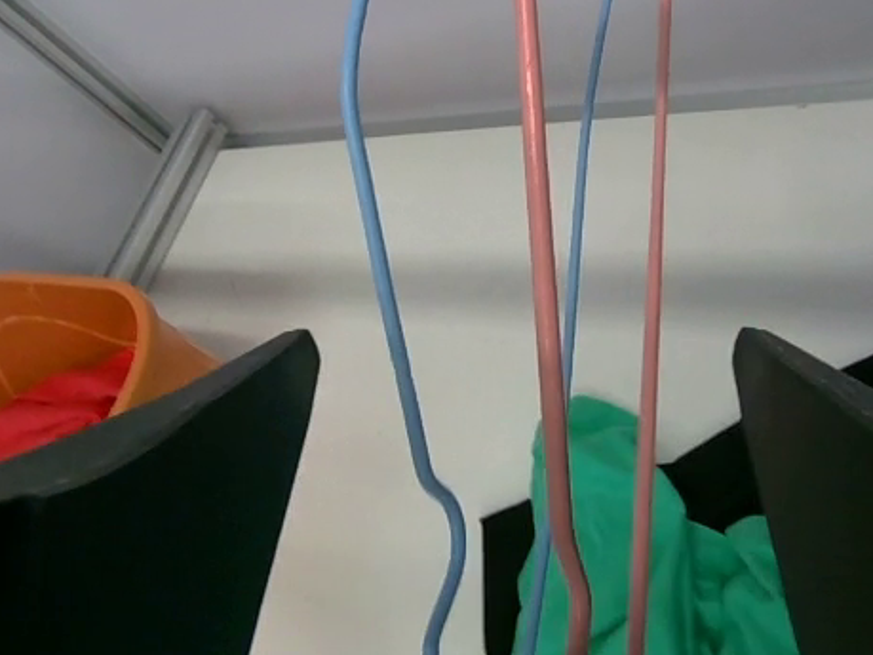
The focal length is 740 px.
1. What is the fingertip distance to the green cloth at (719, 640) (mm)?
About 317 millimeters
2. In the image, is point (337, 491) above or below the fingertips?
Below
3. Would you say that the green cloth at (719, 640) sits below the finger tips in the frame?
Yes
